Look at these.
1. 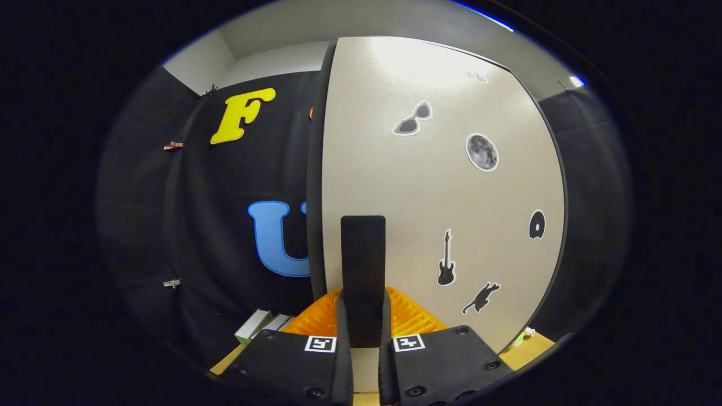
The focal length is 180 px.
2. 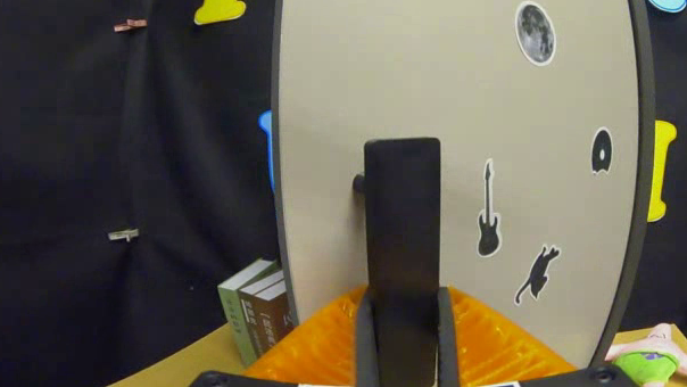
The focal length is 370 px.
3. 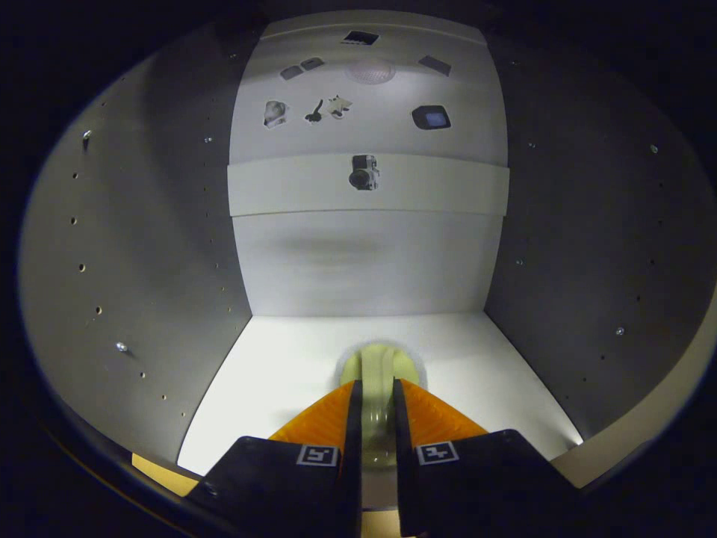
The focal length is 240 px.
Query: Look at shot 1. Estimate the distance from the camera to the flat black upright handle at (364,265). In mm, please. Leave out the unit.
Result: 117
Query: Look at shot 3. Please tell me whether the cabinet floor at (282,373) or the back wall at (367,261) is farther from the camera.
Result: back wall
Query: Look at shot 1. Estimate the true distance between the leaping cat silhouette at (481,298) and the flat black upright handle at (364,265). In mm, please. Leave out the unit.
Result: 157
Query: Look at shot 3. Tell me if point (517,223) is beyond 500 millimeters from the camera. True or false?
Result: false
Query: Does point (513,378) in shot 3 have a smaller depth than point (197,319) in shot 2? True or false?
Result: true
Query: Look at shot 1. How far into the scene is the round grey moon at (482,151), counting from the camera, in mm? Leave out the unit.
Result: 153
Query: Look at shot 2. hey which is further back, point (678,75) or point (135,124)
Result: point (135,124)
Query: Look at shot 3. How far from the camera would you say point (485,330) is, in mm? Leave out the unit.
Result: 285
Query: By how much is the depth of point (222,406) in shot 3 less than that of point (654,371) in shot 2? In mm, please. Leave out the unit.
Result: 253
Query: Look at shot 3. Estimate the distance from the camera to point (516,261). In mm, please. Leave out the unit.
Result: 248
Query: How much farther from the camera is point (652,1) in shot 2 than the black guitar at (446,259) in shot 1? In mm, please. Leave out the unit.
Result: 387
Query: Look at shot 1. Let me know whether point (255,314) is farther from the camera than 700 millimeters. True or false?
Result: false
